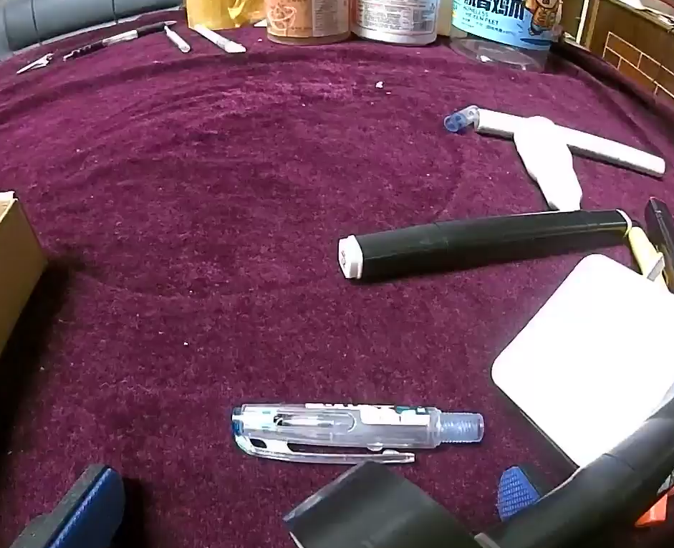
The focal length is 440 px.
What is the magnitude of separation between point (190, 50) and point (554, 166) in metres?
0.335

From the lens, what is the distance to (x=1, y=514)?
87 millimetres

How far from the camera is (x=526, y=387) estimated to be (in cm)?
10.4

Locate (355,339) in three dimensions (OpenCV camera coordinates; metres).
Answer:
(0.006, 0.021, 0.139)

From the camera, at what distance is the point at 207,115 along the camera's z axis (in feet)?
0.833

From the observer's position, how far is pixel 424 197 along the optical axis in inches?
7.75

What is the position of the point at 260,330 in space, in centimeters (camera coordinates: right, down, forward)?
(-2.5, 1.8, 14.0)

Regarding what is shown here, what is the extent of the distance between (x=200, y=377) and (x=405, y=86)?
0.836 ft

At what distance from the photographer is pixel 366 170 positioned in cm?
21.1

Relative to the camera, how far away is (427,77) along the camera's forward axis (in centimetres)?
31.4

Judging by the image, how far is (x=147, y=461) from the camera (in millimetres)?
106

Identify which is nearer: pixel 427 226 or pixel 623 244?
pixel 427 226

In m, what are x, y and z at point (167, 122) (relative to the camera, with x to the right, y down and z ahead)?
(-0.103, -0.098, 0.249)

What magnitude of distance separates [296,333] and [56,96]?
1.109ft

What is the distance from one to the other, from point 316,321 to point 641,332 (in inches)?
3.96

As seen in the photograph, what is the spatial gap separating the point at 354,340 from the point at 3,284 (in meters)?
0.129

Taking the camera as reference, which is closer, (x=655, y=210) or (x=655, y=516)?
(x=655, y=516)

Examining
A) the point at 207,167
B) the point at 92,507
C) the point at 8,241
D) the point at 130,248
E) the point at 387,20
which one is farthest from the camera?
the point at 387,20

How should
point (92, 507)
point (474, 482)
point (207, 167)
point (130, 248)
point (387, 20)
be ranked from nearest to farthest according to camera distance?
point (92, 507) → point (474, 482) → point (130, 248) → point (207, 167) → point (387, 20)

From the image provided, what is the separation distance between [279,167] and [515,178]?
0.121 meters

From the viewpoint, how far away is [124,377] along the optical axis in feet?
0.410

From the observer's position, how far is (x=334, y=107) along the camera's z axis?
10.31 inches

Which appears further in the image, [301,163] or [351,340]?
[301,163]
